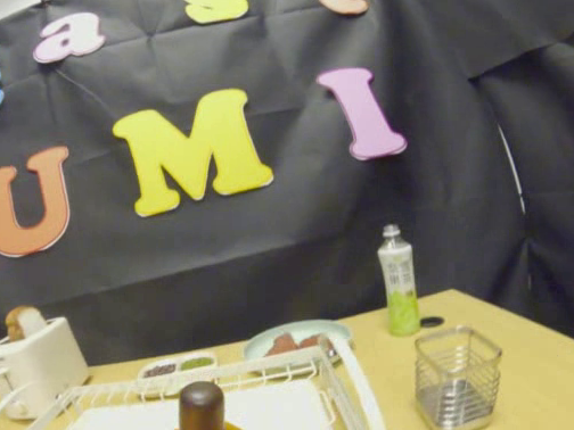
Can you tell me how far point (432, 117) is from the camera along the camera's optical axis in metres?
0.977

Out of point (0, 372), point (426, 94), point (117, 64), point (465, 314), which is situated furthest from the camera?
point (426, 94)

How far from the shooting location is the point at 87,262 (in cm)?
79.9

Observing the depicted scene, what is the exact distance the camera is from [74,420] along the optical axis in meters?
0.393

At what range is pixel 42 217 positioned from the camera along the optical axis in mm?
783

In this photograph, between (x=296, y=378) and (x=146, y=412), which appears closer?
(x=146, y=412)

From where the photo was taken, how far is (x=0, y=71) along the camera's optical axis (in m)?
0.779

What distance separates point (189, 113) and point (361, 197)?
1.628 ft

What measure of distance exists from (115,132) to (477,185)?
993mm

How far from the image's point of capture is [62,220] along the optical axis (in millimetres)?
795

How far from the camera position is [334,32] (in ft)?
3.255

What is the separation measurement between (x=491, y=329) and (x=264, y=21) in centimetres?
106.5

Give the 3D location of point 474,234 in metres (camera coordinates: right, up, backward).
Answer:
(0.541, -0.035, -0.950)

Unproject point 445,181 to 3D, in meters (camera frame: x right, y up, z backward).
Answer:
(0.449, 0.126, -0.960)

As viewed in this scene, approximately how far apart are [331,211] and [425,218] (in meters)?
0.267

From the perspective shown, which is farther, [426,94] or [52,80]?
[426,94]

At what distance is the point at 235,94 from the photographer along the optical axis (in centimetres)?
92.3

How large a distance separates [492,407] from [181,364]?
1.901ft

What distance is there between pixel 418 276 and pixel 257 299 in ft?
1.433

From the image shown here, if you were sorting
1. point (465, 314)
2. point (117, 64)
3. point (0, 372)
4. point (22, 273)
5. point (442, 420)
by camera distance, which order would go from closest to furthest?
point (442, 420), point (0, 372), point (465, 314), point (22, 273), point (117, 64)

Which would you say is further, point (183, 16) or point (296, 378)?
point (183, 16)

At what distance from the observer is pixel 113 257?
81.4 centimetres

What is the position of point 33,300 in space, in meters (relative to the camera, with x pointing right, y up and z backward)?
(-0.644, -0.232, -0.754)
